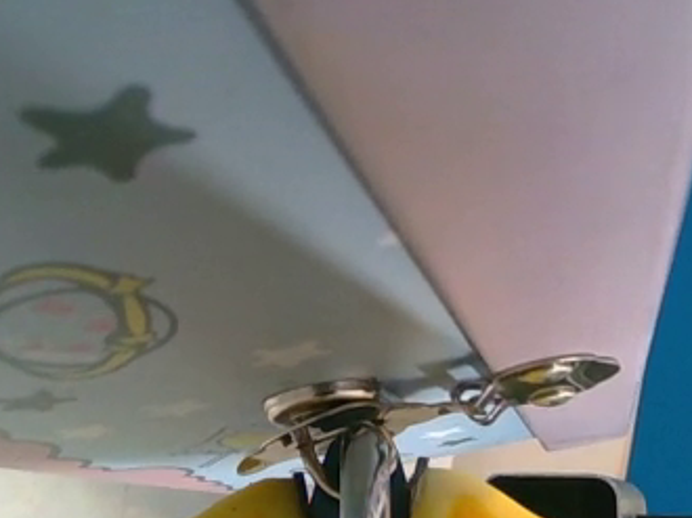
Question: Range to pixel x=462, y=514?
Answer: About 8.0 centimeters.

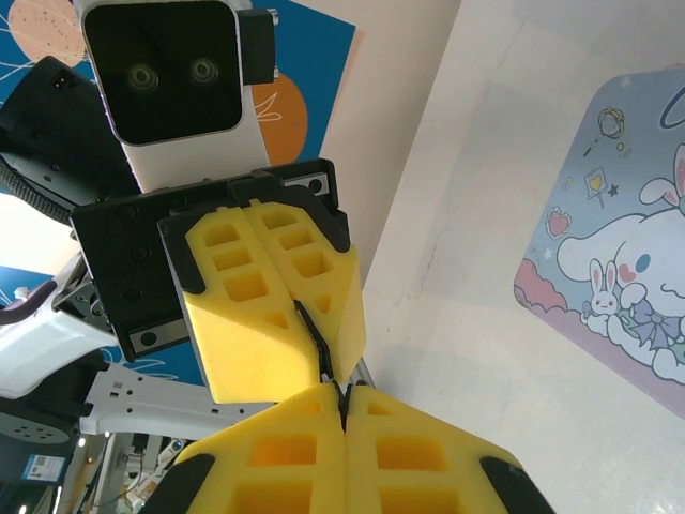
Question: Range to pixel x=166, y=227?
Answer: About 12.6 centimeters.

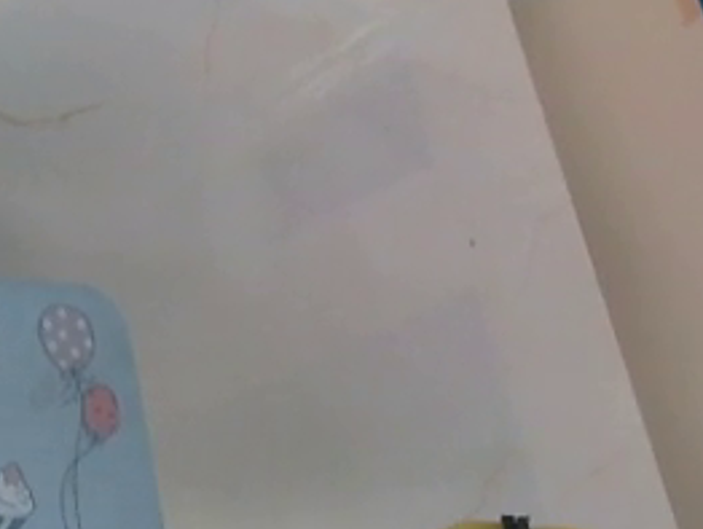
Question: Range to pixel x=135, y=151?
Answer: About 42.9 centimeters.

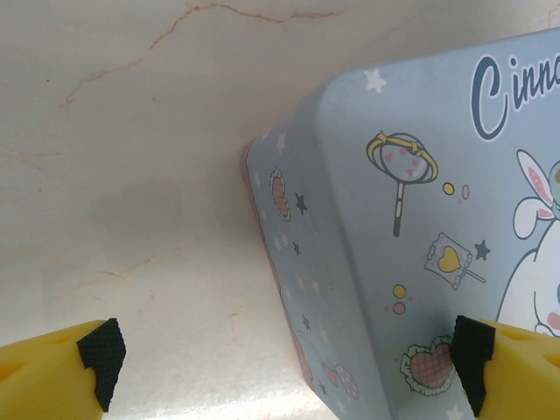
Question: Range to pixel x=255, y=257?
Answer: About 14.8 centimeters.

